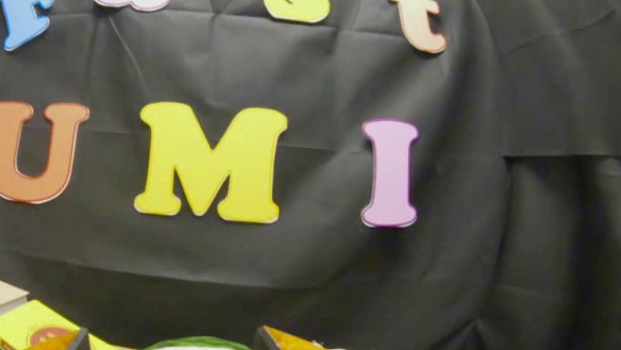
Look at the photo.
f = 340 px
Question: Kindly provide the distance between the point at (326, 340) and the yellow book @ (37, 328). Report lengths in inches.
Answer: 28.0 in

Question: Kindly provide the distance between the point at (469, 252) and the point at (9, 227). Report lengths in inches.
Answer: 51.8 in

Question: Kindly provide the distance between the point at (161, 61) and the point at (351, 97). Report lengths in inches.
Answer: 19.4 in

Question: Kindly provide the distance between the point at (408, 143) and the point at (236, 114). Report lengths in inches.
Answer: 18.2 in

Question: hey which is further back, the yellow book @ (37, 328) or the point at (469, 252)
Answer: the point at (469, 252)

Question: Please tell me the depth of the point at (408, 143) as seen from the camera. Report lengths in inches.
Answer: 35.4 in

